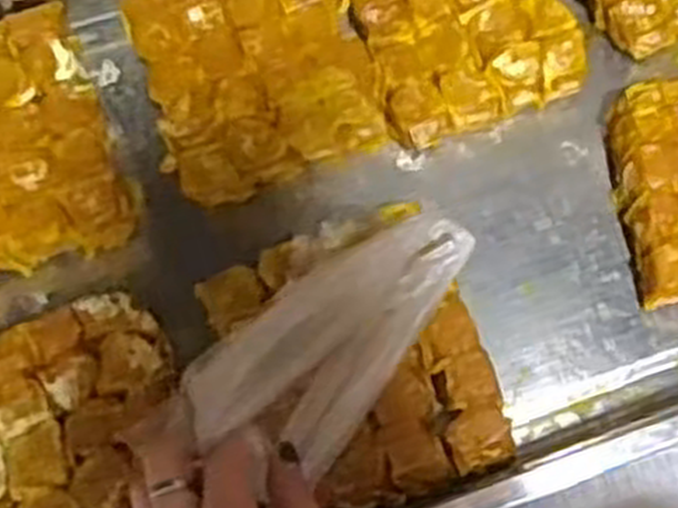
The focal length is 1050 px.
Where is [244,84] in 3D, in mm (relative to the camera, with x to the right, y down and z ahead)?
(-49, -92, 588)

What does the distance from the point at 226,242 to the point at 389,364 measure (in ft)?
0.50

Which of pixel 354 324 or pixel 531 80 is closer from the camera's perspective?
pixel 354 324

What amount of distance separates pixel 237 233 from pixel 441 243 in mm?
152

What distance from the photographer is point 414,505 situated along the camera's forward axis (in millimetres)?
517

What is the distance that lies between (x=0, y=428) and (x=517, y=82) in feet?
1.04

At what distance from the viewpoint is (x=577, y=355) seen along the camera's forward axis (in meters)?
0.56

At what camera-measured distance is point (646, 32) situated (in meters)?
0.58

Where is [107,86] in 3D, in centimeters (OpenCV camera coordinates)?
(-12.8, -9.6, 63.0)

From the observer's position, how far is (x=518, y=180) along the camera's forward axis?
58.5 centimetres

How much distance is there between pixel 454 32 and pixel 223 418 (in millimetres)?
259

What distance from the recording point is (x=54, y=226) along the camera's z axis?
0.58 metres

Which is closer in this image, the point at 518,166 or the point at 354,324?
the point at 354,324

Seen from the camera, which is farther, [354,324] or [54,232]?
[54,232]

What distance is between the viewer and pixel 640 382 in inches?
21.72

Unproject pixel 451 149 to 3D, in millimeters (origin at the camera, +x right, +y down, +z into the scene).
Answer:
(65, -60, 599)

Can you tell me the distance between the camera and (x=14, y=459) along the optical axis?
531 mm

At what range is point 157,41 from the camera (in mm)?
602

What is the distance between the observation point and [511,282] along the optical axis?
567 mm

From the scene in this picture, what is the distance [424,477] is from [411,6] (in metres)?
0.26

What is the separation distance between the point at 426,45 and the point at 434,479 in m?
0.24
